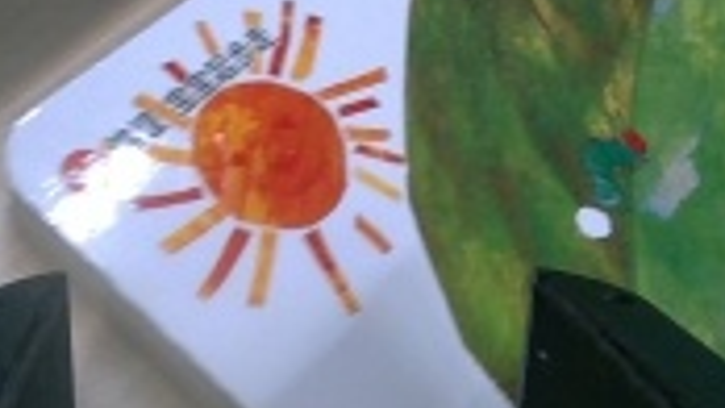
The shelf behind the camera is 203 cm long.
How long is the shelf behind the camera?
203 cm
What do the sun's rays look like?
They are short, separate strips in shades of red, orange and yellow.
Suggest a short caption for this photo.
Painted picture close up between gripper fingers
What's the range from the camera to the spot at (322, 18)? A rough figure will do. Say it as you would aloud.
fourteen centimetres
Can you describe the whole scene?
A close, slightly blurry view shows a glossy white surface with a rounded corner, printed with an orange sun and part of a large green shape. Two dark gripper fingers come in at the bottom of the view, and a plain pale surface shows at the left.
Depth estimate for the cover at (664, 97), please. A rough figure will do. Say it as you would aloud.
sixteen centimetres
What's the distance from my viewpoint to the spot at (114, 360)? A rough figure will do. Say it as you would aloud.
twelve centimetres
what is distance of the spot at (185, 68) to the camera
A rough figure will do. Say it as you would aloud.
thirteen centimetres
